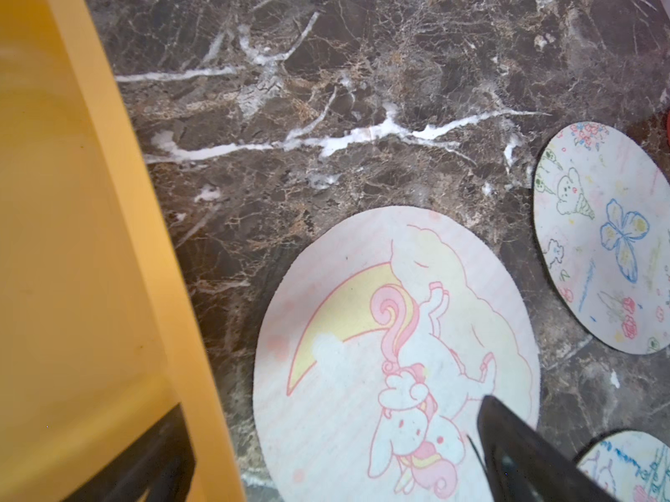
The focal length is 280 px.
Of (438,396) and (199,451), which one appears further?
(438,396)

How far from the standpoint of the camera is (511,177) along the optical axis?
0.203 meters

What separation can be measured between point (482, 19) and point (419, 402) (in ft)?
0.875

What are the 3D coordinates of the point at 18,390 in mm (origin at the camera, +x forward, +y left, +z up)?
(115, 126, -52)

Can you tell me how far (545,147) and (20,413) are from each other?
1.095 ft

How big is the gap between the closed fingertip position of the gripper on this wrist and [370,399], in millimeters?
64

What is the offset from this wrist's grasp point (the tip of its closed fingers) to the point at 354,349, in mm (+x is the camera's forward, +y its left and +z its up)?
(58, -9, 0)

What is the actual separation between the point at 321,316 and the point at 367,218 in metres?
0.059

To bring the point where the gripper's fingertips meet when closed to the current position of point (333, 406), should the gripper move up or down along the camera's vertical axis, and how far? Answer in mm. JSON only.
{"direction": "down", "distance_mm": 25}

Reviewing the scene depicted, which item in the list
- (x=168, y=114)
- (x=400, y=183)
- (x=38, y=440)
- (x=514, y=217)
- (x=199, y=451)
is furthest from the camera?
(x=514, y=217)

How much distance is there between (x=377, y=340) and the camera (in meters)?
0.157

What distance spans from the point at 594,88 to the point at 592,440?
26.7cm

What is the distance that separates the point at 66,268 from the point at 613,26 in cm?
45.9

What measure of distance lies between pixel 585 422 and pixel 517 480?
0.172 metres

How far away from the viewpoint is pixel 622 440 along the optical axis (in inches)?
7.62

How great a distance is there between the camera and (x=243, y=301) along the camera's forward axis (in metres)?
0.143

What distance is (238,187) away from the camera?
15.0cm

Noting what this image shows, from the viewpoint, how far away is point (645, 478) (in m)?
0.194

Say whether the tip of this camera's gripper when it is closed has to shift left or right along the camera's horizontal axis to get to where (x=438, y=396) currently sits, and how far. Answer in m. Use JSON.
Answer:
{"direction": "right", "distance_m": 0.059}

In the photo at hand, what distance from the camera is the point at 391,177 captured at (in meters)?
0.176

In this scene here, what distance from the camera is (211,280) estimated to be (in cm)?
14.0

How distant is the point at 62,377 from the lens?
0.119m

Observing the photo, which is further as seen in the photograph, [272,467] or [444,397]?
[444,397]

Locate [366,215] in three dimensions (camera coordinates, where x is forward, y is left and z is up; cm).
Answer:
(16.5, -1.8, 2.0)

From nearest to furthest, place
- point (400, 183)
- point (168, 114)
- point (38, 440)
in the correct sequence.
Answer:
point (38, 440) → point (168, 114) → point (400, 183)

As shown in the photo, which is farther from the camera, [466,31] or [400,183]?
[466,31]

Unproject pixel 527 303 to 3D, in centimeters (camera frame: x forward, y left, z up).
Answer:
(19.1, -13.2, -3.4)
